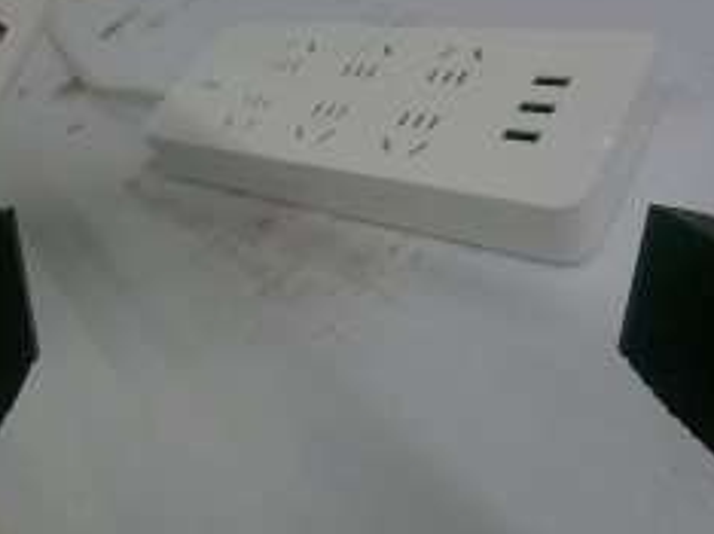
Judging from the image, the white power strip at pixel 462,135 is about 21 centimeters long.
